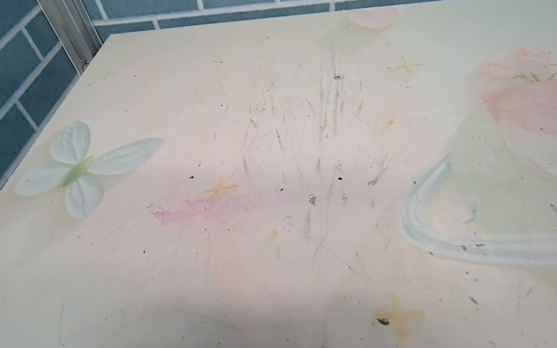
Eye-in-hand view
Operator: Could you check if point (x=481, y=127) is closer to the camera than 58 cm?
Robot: Yes.
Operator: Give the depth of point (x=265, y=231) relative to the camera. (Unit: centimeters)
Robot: Roughly 21.8 cm.
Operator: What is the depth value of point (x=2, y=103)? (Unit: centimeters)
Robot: Roughly 34.3 cm.
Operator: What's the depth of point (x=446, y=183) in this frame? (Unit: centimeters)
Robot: Roughly 22.8 cm.
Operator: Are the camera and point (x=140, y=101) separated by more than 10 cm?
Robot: Yes.
